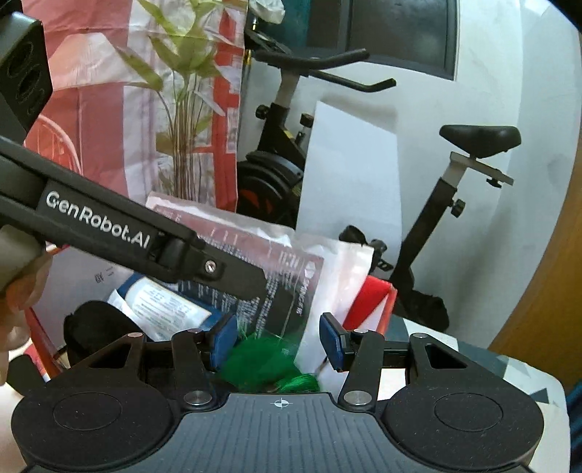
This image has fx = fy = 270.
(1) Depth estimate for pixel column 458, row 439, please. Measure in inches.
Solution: 1.4in
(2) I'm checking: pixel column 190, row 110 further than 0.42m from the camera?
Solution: Yes
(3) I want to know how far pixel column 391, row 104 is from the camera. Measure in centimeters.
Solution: 83.7cm
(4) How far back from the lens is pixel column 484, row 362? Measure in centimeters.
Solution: 29.3cm
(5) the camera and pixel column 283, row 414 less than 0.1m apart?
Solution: Yes
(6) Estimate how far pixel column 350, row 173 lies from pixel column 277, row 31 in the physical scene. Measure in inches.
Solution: 36.1in
